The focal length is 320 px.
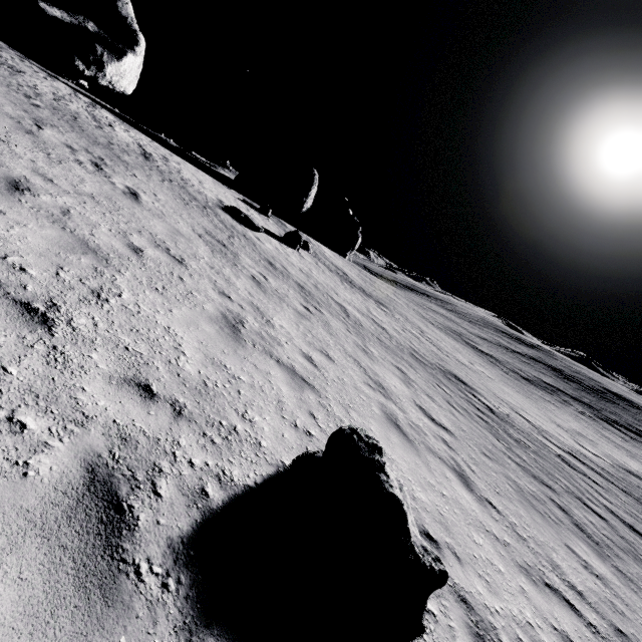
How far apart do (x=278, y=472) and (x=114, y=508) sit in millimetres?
1705

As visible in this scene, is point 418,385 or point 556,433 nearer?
point 418,385

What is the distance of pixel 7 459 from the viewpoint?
2.19m

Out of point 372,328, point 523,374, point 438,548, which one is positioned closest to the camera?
point 438,548

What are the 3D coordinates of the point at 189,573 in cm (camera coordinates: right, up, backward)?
(-94, -180, -229)

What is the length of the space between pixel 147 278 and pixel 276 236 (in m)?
18.2

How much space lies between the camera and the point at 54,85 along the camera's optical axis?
15.9m

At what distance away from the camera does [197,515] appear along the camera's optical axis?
268 cm

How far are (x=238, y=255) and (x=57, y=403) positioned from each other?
9.23 metres

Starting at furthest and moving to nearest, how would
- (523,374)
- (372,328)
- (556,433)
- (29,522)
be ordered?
(523,374), (556,433), (372,328), (29,522)

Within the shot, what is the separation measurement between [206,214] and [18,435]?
507 inches

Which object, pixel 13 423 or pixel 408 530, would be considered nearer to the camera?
pixel 13 423

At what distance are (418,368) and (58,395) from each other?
1336 cm

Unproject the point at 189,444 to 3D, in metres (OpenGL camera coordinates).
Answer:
(-1.33, -1.25, -3.24)

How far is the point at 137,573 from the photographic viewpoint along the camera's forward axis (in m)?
2.12

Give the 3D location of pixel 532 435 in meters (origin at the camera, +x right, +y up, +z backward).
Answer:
(10.05, -5.47, -15.27)

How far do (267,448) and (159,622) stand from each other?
1.97 m

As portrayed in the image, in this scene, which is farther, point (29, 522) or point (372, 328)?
point (372, 328)

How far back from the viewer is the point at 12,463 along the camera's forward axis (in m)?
2.19

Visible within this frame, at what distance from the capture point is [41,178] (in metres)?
6.33

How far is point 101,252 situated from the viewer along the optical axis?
5391 mm

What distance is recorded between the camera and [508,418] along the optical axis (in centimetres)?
1572

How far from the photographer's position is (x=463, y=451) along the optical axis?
27.3 feet
